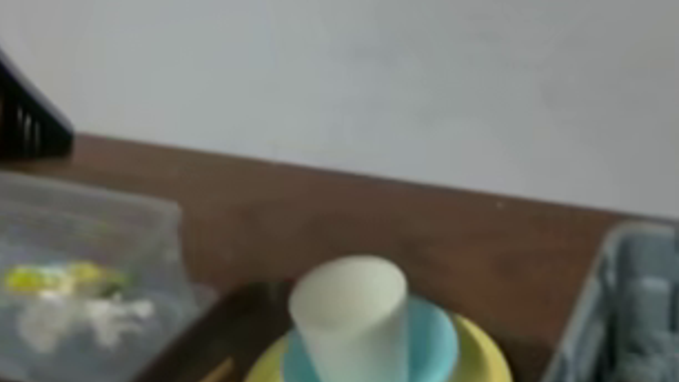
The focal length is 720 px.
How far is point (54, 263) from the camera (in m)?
0.699
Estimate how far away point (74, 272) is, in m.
0.663
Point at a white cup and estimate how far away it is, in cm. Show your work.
Pixel: (349, 296)
Opposite edges: (300, 334), (407, 334)
Size in pixels = 407 - 300 = 107 px
True size ≈ 6.7 cm
Depth = focal length · true size / size in pixels = 720 · 6.7 / 107 = 45.1 cm
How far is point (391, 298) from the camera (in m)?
0.462
